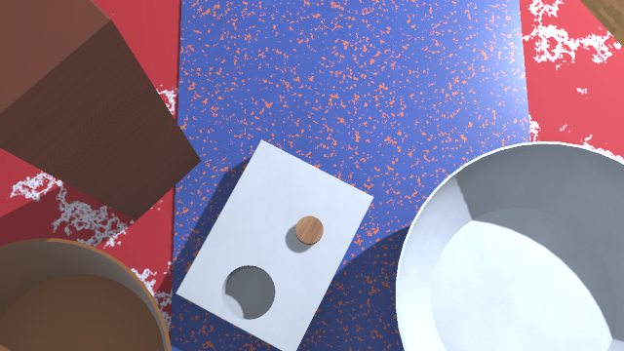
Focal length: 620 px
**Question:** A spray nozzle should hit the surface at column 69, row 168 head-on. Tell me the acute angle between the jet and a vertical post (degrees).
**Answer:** 90

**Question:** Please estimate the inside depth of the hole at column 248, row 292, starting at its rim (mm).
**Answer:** 23

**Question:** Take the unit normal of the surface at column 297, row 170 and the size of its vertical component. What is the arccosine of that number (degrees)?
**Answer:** 0

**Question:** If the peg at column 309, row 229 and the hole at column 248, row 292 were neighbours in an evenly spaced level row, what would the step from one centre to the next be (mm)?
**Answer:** 58

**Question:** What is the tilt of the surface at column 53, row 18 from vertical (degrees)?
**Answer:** 90

